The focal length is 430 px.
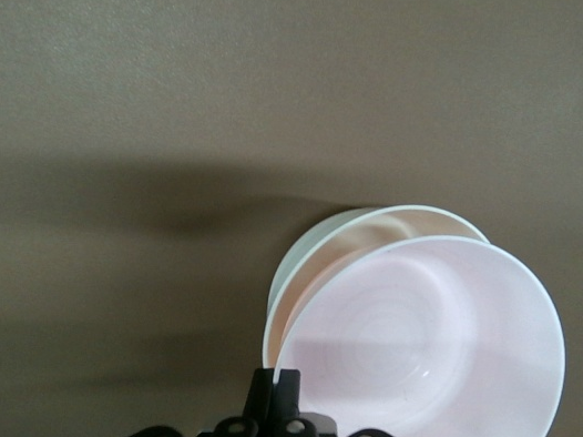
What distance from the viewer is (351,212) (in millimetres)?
217

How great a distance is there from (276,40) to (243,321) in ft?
0.45

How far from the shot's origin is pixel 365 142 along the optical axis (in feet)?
0.72

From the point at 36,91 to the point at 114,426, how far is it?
0.17 m

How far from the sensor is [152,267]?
8.12 inches

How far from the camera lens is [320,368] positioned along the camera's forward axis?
20.1 centimetres

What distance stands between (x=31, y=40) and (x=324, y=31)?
123 millimetres

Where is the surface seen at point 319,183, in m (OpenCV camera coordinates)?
(0.014, -0.017, 0.218)

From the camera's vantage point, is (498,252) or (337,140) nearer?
(498,252)

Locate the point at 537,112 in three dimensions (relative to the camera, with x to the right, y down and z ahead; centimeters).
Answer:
(13.8, -5.9, 23.8)

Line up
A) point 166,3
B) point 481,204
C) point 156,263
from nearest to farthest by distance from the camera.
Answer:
1. point 166,3
2. point 156,263
3. point 481,204

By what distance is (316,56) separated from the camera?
0.666 feet

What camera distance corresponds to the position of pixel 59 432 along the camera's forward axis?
0.21 metres

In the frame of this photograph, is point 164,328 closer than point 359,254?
No

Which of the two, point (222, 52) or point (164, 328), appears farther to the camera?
point (164, 328)

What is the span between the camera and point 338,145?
0.707ft

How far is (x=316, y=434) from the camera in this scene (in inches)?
4.49

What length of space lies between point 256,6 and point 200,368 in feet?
0.59

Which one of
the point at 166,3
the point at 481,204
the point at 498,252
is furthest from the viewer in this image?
the point at 481,204

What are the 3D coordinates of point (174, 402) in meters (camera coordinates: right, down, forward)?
(-0.062, 0.097, 0.225)

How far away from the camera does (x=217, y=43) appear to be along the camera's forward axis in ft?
0.63

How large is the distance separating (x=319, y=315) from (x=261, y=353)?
0.05 m

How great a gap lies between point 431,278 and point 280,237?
0.08 meters
